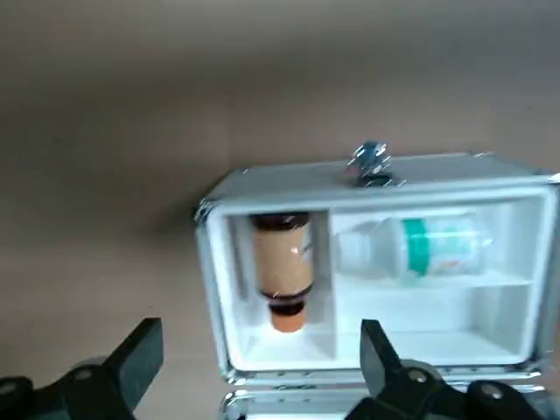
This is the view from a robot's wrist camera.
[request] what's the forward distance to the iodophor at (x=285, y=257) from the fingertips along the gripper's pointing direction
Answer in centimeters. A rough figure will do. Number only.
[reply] 8
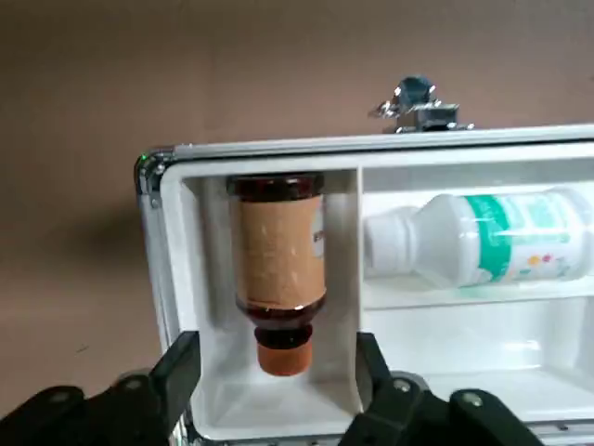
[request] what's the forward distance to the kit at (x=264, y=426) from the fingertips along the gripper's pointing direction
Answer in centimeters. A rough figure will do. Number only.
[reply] 2
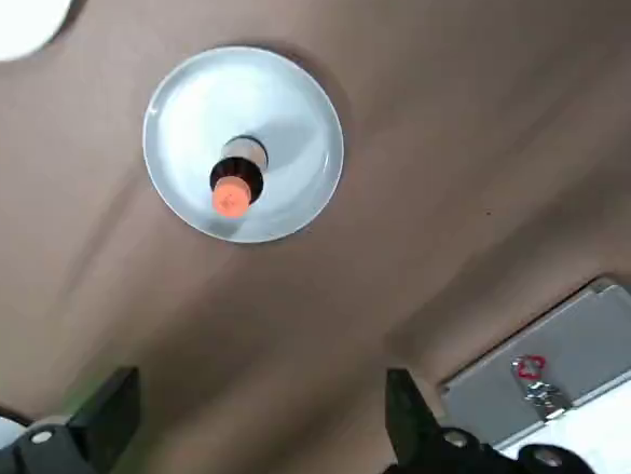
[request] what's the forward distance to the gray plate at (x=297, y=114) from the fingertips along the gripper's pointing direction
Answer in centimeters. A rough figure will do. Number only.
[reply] 24
